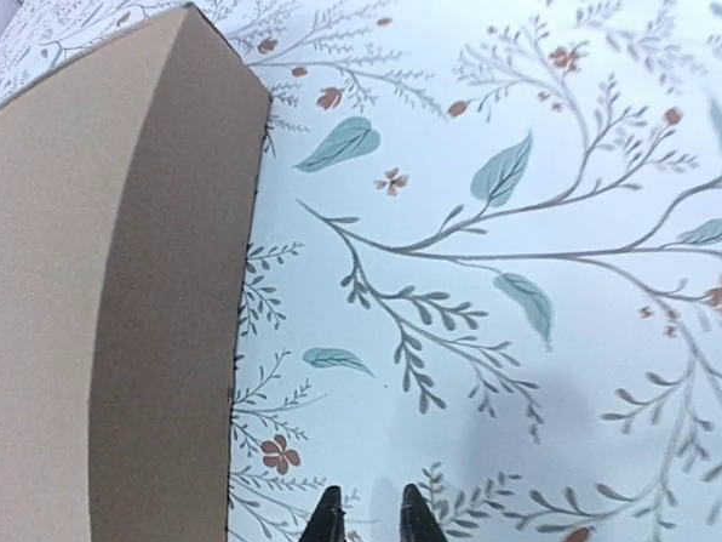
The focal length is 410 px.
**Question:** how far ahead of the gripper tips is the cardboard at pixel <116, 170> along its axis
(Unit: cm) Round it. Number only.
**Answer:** 4

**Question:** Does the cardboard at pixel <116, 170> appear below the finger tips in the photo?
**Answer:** No.

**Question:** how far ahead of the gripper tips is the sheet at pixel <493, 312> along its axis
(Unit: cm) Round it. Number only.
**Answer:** 5

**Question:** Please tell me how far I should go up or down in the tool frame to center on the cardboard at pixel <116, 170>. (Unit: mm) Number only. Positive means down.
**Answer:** -76

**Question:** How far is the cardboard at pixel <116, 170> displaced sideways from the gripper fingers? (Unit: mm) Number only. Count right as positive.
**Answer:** -70

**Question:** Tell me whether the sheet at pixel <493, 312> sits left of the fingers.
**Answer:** No.

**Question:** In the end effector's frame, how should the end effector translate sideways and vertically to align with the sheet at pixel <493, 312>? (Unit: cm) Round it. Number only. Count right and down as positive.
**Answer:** 4, -3

